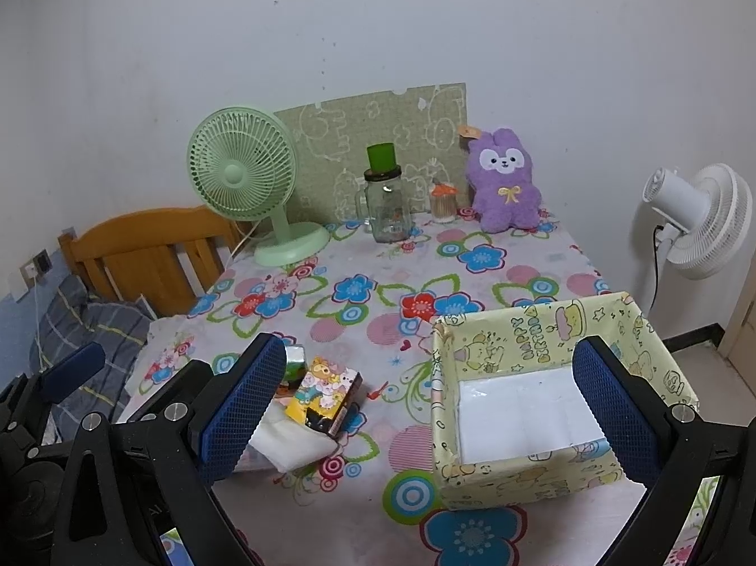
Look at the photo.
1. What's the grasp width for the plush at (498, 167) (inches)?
4.7 inches wide.
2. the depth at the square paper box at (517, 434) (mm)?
Looks like 279 millimeters.
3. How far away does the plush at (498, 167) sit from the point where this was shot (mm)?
Looks like 657 millimeters.
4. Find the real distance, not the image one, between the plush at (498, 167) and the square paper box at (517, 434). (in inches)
About 19.6 inches apart.
